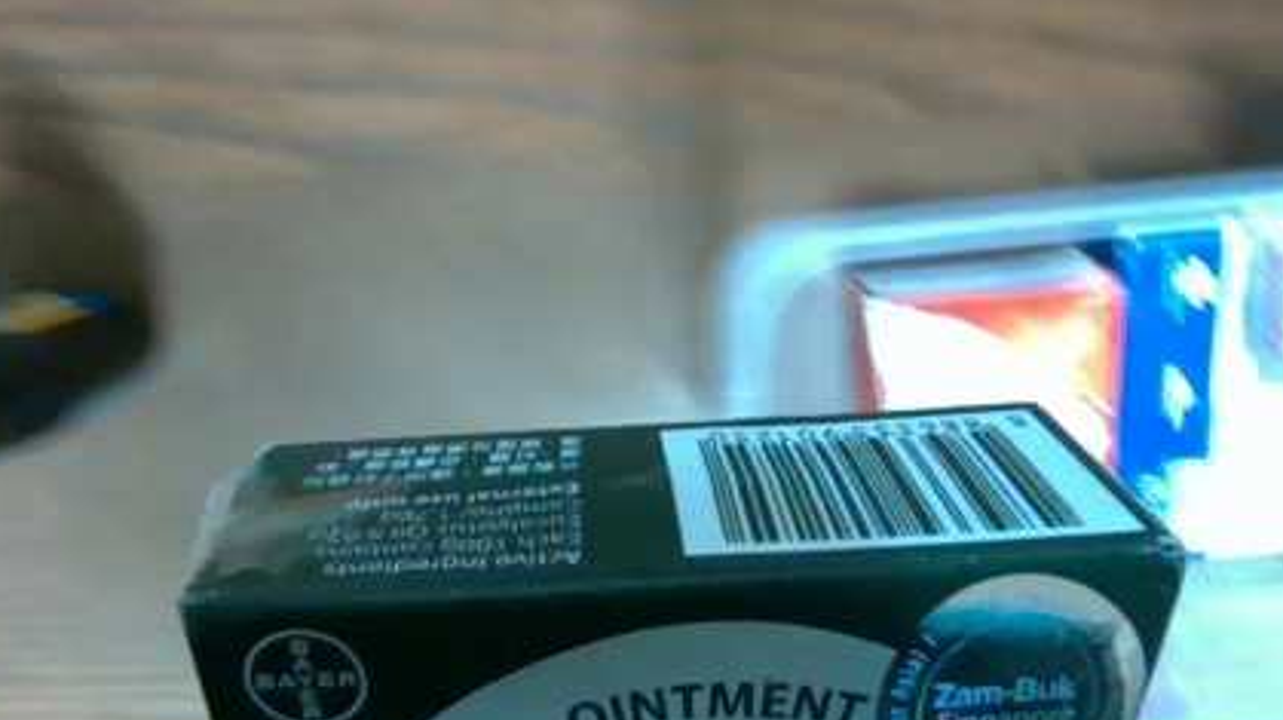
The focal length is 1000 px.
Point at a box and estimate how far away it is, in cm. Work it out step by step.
Pixel: (678, 687)
Opposite edges: (207, 699), (1144, 691)
Size in pixels = √((1144 - 207)² + (699 - 691)²) = 937 px
True size ≈ 5.9 cm
Distance = focal length × true size / size in pixels = 1000 × 5.9 / 937 = 6.3 cm
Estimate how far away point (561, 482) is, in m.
0.069
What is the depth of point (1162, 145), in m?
0.299
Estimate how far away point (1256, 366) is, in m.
0.276
